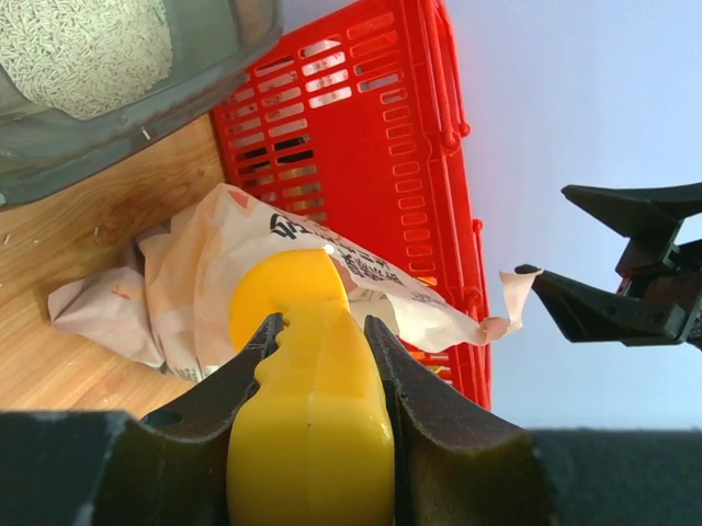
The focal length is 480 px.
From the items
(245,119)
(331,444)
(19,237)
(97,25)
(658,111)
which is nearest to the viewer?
(331,444)

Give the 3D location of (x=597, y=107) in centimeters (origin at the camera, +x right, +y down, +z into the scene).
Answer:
(33.8, -21.4, 66.5)

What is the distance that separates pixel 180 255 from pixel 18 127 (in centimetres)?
13.5

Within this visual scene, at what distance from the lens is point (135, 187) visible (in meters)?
0.381

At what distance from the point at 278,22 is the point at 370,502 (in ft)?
1.348

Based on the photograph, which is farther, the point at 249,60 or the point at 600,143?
the point at 600,143

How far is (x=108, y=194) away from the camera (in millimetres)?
352

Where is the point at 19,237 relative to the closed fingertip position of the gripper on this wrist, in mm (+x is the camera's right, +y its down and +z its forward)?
(-195, -35, 131)

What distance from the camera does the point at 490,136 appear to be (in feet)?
2.338

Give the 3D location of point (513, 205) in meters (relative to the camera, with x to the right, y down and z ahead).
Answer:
(0.251, -0.089, 0.746)

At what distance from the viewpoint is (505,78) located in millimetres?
676

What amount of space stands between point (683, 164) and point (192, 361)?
692 mm

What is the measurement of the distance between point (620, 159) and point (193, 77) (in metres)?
0.612

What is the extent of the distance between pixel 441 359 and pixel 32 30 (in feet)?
1.411

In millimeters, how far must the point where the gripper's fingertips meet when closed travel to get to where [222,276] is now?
162

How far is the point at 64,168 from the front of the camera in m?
0.238

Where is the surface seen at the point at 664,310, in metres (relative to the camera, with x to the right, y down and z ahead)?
(0.212, 0.033, 0.329)

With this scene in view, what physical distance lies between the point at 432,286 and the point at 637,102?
0.438 meters

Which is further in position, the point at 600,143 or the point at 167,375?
the point at 600,143

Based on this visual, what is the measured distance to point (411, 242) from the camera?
451 millimetres

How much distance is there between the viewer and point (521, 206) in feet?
2.440

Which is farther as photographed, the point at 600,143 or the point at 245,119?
the point at 600,143

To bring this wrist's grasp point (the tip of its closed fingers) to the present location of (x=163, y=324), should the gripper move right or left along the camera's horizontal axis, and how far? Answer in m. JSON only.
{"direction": "left", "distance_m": 0.119}

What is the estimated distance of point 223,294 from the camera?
0.293 metres

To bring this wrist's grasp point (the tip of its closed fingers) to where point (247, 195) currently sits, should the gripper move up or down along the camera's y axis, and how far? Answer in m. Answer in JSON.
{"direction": "up", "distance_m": 0.064}

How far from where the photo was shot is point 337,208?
470 millimetres

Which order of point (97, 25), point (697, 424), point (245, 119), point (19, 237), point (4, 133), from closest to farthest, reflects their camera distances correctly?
point (4, 133), point (19, 237), point (97, 25), point (245, 119), point (697, 424)
